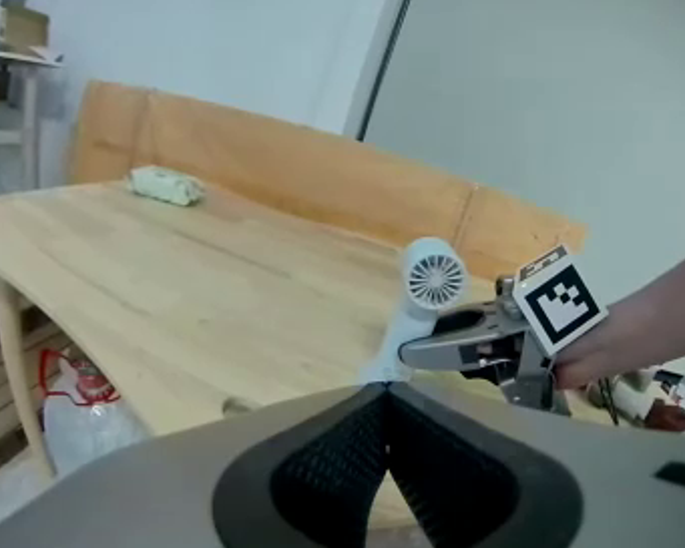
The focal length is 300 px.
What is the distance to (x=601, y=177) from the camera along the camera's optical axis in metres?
0.897

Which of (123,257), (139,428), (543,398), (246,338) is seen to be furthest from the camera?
(123,257)

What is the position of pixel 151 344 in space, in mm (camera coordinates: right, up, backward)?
(-198, -76, -294)

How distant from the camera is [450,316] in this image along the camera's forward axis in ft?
1.097

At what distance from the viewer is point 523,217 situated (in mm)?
819

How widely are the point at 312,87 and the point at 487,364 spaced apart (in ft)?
3.064

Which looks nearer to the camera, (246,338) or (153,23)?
(246,338)

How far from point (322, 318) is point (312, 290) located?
83 mm

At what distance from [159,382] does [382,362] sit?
219 mm

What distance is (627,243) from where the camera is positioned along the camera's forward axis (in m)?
0.946

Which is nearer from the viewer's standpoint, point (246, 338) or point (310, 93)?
point (246, 338)

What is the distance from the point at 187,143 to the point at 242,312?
0.857 m

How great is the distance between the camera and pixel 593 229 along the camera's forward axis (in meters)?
0.971

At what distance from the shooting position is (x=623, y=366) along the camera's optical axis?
0.216 meters

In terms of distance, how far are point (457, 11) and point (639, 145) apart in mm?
916

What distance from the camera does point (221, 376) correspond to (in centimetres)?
29.1

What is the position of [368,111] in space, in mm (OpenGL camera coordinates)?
(90, 617, -1046)

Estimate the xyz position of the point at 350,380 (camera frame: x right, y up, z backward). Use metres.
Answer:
(0.008, -0.120, -0.338)

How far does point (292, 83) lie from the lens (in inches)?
34.15

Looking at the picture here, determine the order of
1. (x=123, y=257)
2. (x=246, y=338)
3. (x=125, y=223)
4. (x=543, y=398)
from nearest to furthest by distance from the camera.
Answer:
1. (x=543, y=398)
2. (x=246, y=338)
3. (x=123, y=257)
4. (x=125, y=223)

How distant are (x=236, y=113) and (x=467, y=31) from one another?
89.2cm

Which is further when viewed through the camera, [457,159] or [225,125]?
[457,159]

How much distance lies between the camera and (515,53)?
83.2cm
